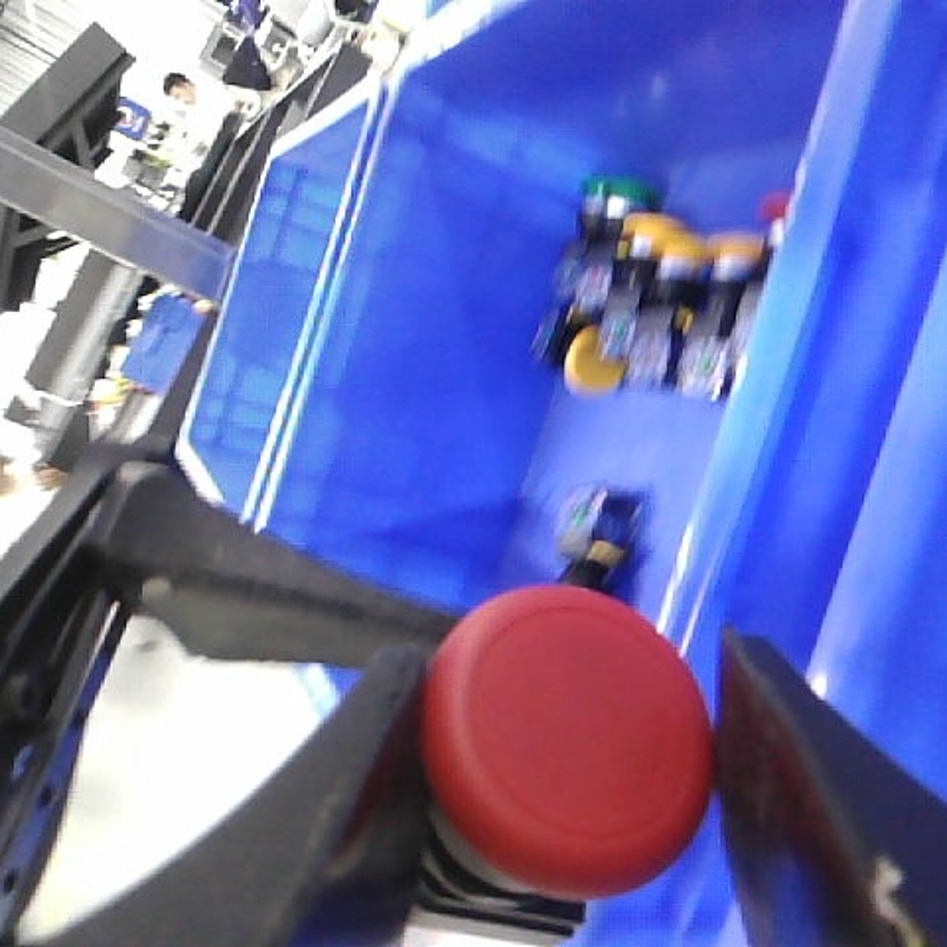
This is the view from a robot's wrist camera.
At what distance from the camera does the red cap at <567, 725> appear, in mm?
108
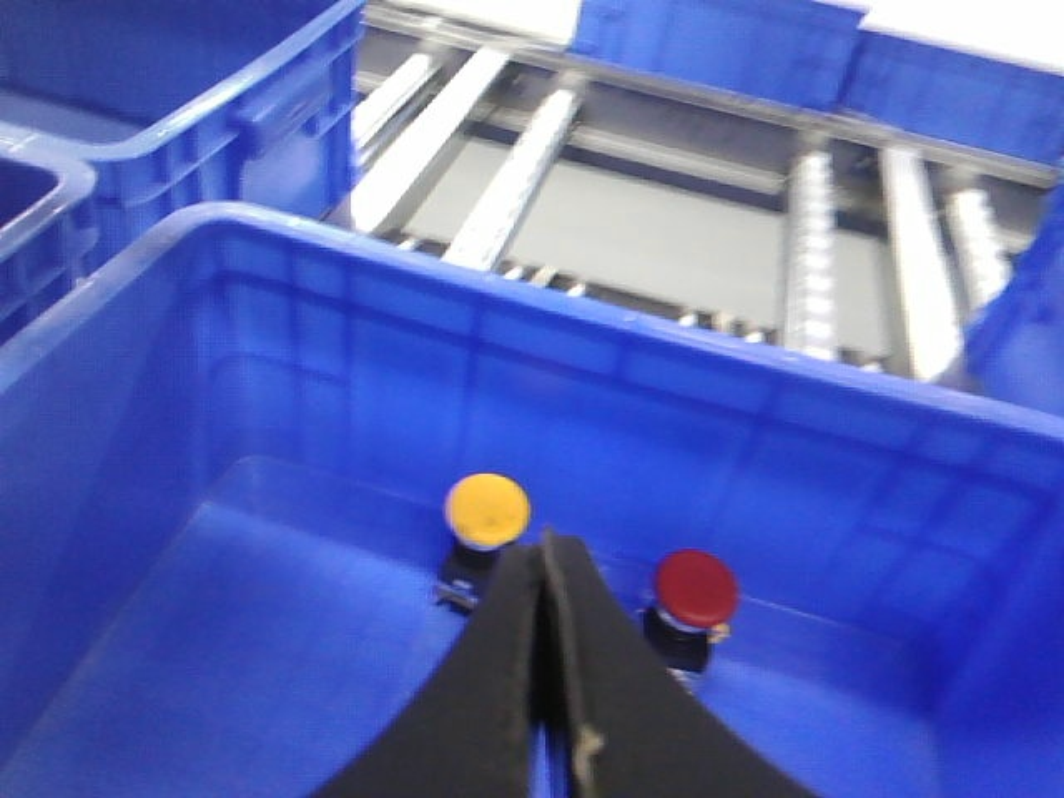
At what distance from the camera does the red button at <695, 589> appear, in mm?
357
